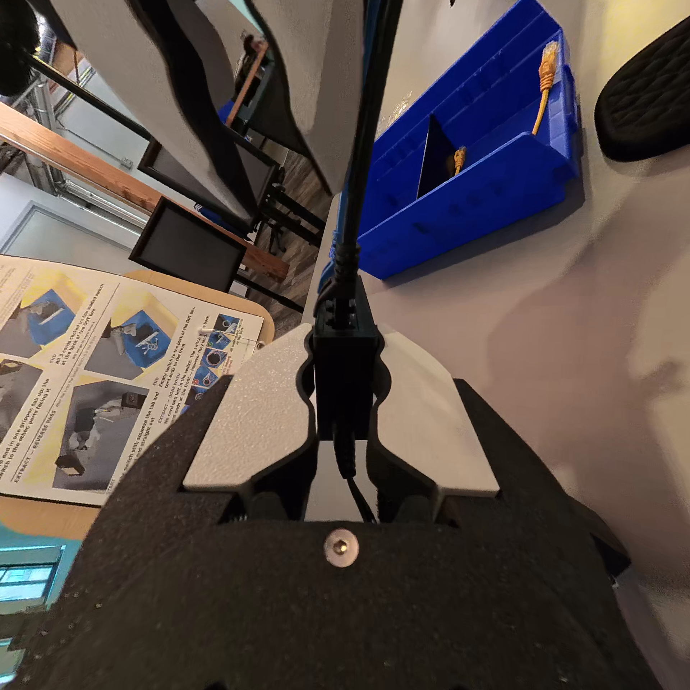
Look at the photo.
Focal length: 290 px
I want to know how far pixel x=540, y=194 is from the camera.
roughly 288 millimeters
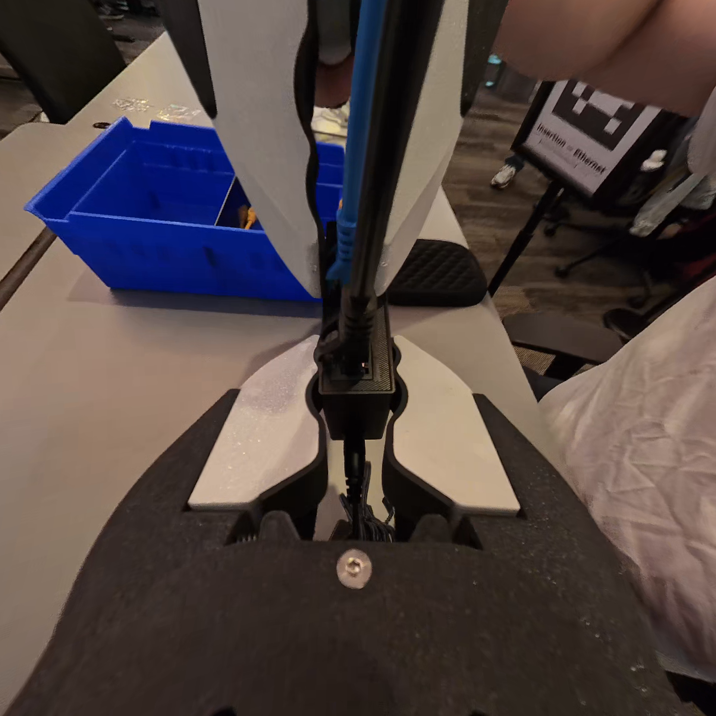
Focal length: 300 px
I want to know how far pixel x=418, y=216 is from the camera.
roughly 94 millimeters
